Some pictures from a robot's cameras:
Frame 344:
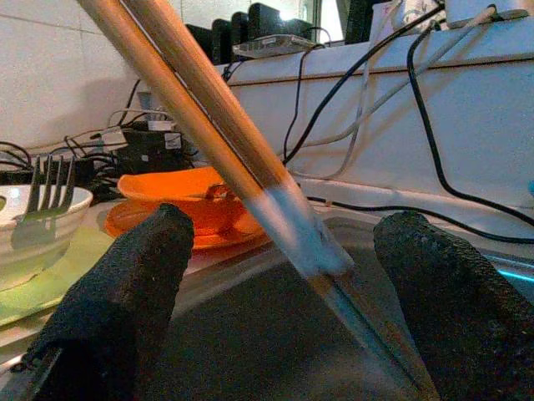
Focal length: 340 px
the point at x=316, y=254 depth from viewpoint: 9.8 cm
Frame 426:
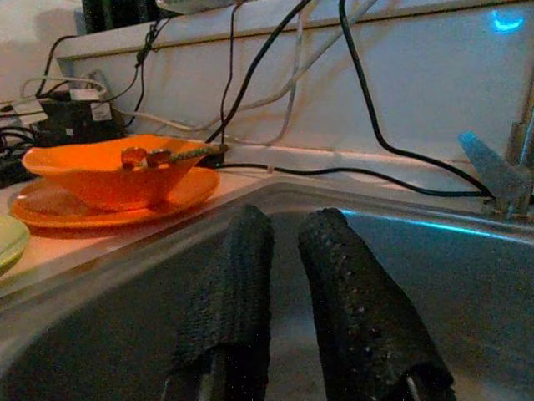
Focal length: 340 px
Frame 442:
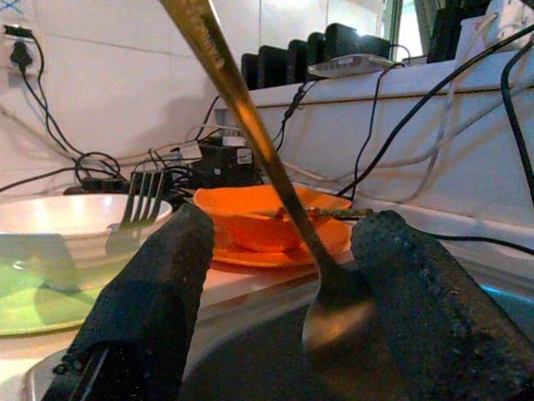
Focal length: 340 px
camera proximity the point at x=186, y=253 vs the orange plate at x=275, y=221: the point at x=186, y=253
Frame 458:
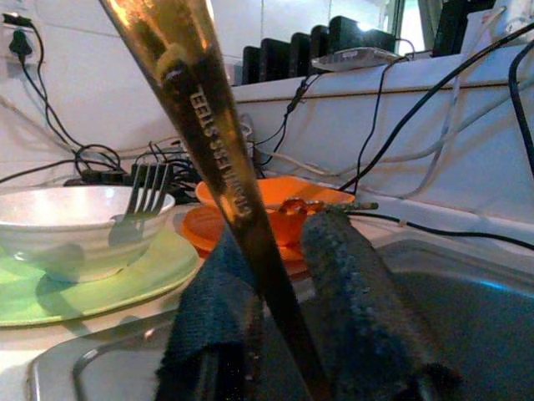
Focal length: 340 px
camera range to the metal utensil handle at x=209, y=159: 6.3 cm
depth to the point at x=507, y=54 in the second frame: 31.4 cm
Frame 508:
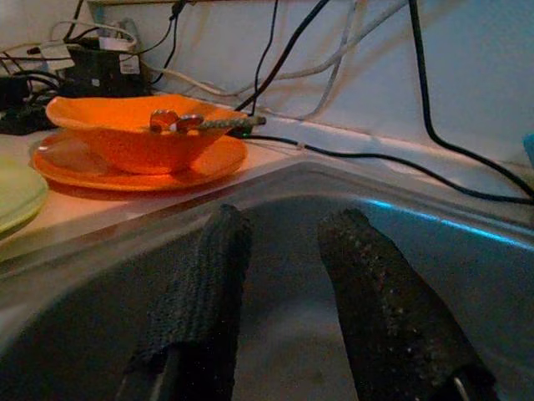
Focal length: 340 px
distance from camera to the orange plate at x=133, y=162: 31.3 cm
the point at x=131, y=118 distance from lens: 40.1 cm
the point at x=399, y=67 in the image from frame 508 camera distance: 36.8 cm
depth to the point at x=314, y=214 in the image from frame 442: 34.1 cm
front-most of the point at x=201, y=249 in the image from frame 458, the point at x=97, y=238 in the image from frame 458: the point at x=97, y=238 in the image from frame 458
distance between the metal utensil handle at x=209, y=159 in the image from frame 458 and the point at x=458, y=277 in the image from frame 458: 35.7 cm
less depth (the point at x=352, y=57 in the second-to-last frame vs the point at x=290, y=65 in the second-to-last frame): the point at x=352, y=57 in the second-to-last frame
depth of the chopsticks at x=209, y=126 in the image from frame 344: 8.8 cm
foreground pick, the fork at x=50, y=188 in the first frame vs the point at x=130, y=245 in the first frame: the point at x=130, y=245 in the first frame
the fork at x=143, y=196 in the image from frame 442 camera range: 33.0 cm
